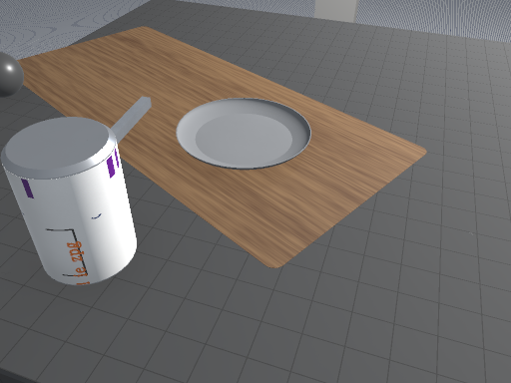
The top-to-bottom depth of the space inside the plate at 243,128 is 0.4 inches.
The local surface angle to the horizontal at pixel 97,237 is 90°.
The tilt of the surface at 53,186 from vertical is 0°.
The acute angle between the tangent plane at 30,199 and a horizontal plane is 90°.
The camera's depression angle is 39°.
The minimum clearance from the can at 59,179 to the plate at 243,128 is 4.2 inches.
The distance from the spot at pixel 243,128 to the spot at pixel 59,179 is 11.0 inches.
